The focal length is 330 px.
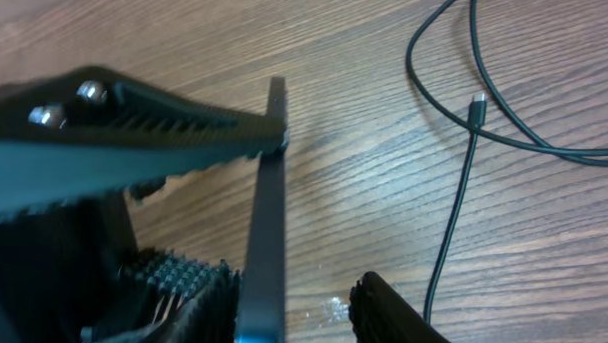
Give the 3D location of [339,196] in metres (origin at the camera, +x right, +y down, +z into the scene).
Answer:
(0.030, 0.021, 0.273)

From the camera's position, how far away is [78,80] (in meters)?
0.100

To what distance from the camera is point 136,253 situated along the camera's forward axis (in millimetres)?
159

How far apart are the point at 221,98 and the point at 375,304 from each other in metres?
0.277

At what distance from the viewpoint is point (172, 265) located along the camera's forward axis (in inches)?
5.96

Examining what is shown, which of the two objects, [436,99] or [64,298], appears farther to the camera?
[436,99]

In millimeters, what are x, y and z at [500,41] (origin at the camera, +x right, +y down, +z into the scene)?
(164, -108, 267)

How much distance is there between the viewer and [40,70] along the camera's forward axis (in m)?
0.376

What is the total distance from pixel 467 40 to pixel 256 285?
288mm

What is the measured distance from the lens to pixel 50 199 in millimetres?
79

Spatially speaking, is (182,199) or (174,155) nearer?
(174,155)

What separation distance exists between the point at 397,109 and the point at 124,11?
0.326 meters

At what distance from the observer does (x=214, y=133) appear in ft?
0.306

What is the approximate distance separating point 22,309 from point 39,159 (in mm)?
56

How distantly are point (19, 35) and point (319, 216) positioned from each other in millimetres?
436

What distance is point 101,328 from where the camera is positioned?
12.9 centimetres

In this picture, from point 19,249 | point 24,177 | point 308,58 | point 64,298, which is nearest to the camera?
point 24,177

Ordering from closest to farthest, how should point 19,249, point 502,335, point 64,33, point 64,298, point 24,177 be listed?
1. point 24,177
2. point 19,249
3. point 64,298
4. point 502,335
5. point 64,33

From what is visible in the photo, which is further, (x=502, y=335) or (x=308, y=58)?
(x=308, y=58)

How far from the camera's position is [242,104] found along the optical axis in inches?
12.18

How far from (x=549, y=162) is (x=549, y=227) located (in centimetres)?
4.9

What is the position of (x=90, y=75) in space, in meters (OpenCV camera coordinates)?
(-0.070, -0.031, 0.104)

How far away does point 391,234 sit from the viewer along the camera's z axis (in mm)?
259
